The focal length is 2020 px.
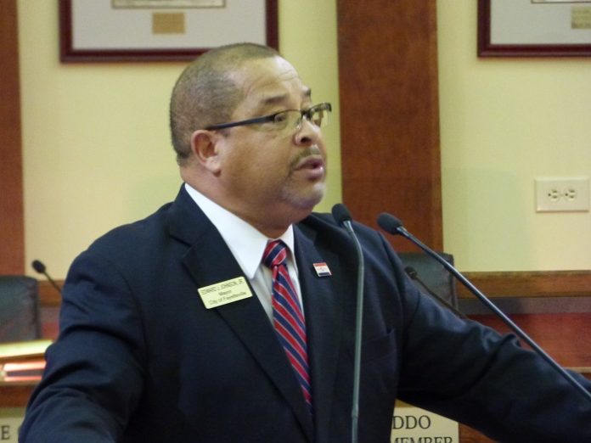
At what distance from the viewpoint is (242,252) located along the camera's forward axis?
3.91 meters

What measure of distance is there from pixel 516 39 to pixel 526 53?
0.07 m

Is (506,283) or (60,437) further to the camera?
(506,283)

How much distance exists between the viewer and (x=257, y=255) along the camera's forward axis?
391cm

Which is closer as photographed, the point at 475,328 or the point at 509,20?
the point at 475,328

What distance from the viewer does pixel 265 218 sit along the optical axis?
3.99 metres

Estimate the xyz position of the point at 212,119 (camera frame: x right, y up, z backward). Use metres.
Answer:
(-0.16, 0.20, -4.00)

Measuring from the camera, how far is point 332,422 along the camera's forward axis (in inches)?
146

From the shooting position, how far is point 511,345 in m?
4.11

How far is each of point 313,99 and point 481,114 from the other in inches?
27.6

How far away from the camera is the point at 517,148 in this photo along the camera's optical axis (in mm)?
8422

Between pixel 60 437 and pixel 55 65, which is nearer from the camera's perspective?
pixel 60 437

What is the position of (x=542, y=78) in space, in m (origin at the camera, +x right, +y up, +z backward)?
(1.03, 0.59, -8.41)

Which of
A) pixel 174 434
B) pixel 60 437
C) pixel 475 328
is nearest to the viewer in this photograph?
pixel 60 437

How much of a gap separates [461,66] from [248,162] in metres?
4.53

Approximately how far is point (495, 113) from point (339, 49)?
75 centimetres

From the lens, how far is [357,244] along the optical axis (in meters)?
3.69

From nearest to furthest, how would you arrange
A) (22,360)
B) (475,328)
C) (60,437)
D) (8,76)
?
(60,437) < (475,328) < (22,360) < (8,76)

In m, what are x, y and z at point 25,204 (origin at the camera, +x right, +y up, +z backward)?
(-1.12, 0.07, -8.41)

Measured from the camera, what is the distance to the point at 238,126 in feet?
13.0

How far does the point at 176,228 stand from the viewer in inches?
153

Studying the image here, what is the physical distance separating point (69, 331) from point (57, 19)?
5.06 m

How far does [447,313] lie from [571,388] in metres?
0.47
